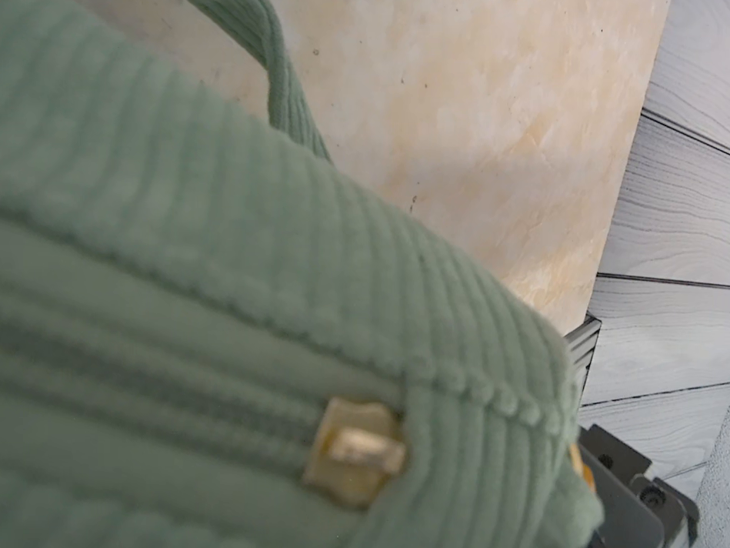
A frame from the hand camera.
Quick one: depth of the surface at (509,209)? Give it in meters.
0.439 m, roughly.
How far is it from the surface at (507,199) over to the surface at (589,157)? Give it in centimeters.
Straight line: 15.6 cm.
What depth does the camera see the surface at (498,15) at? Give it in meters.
That's 0.335 m.
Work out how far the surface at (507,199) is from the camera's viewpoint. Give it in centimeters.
Its depth is about 43.1 cm.
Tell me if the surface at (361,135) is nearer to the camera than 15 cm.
nope
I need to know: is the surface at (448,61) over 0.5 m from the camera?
nope
